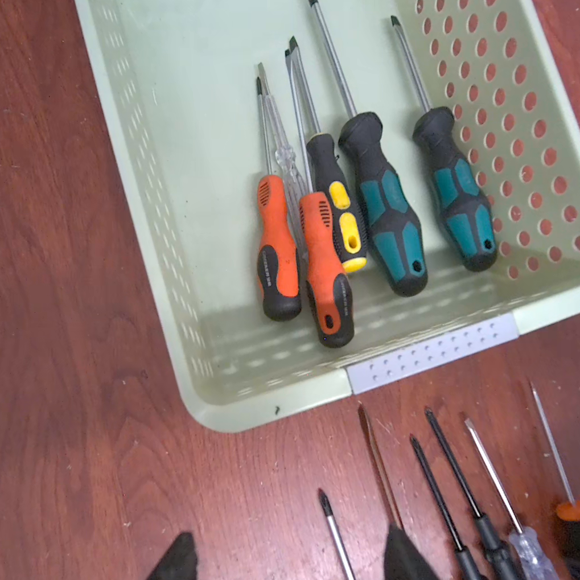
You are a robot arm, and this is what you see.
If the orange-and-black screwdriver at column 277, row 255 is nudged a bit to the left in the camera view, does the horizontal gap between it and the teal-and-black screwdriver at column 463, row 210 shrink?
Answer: no
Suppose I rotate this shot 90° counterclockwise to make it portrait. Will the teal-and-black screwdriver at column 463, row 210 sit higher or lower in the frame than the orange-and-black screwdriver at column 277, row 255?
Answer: higher
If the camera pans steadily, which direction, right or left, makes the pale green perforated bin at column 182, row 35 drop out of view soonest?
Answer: right
